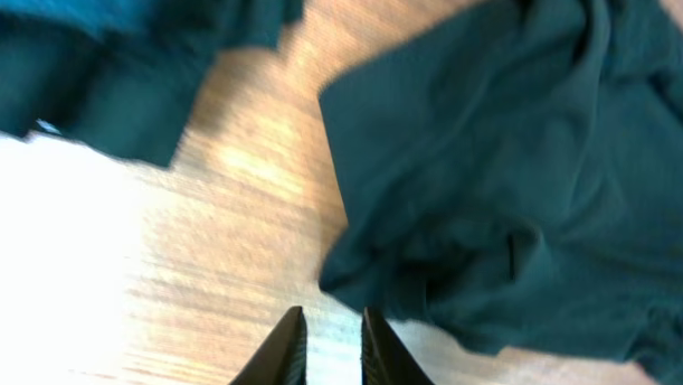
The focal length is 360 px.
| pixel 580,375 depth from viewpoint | 34.3cm. |
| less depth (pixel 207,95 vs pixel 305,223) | Pixel 207,95. |
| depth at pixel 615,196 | 28.7cm. |
